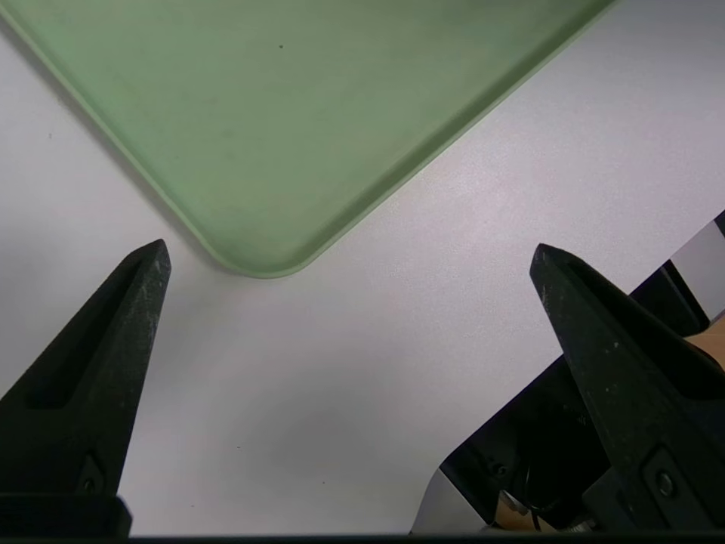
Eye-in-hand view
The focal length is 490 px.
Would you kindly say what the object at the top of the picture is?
A green tray with rounded corners
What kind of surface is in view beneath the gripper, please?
It is a plain, smooth white surface, like a tabletop.
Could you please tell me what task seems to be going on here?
The gripper is held open over the work area, but no specific task is clear yet.
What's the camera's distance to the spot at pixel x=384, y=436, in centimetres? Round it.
27
